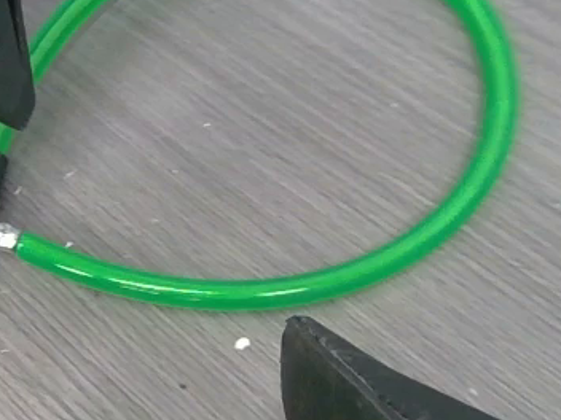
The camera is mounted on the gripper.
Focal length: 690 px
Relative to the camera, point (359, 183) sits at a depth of 29.0 centimetres.
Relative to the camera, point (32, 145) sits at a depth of 28.9 centimetres.
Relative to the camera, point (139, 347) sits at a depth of 25.5 centimetres.
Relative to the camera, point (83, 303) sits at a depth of 26.1 centimetres.
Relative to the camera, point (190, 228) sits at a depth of 27.7 centimetres.
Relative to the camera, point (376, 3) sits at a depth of 32.9 centimetres.
